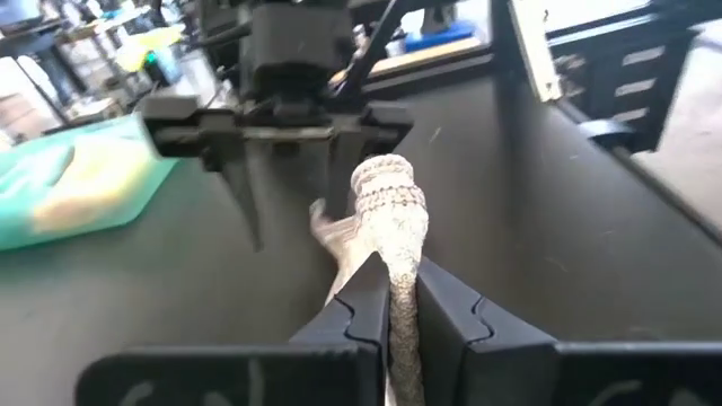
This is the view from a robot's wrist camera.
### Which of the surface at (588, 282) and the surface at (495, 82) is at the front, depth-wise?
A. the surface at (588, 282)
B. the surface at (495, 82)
A

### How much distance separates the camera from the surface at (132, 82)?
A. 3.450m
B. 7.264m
A

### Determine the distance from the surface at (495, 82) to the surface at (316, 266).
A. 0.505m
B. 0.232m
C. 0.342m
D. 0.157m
C

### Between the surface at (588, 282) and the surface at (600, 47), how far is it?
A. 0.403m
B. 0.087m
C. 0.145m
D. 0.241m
A

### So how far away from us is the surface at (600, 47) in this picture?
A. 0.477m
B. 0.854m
A

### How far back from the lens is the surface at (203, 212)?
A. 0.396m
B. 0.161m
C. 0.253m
A

